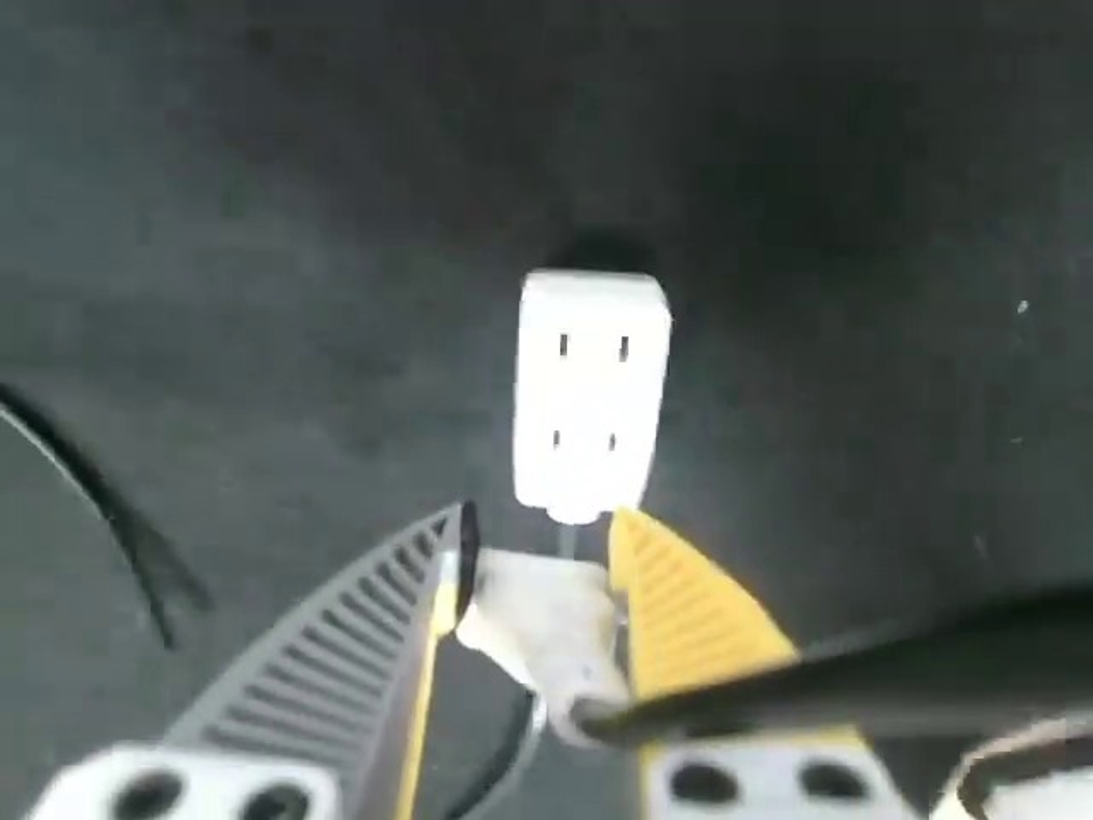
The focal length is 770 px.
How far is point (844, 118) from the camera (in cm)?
15.3
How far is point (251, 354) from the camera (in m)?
0.176
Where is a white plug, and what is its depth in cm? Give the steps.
Position in the image: (593, 328)
Edge pixels: (581, 523), (598, 274)
Size in the image = √((598 − 581)² + (523 − 274)²) = 250 px
Physical size ≈ 5.4 cm
Distance = focal length × physical size ÷ size in the image = 770 × 5.4 ÷ 250 = 16.6 cm
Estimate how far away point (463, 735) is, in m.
0.222
